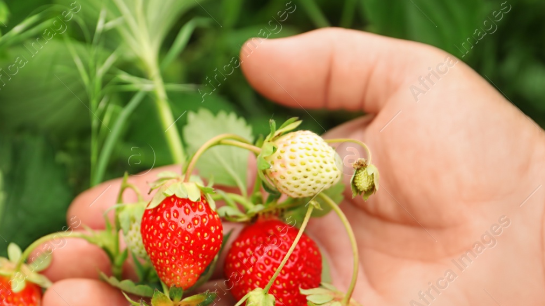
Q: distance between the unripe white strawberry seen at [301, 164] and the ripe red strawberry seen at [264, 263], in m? ~0.025m
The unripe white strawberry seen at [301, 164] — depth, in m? ~0.204m
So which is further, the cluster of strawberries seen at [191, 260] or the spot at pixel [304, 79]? the spot at pixel [304, 79]
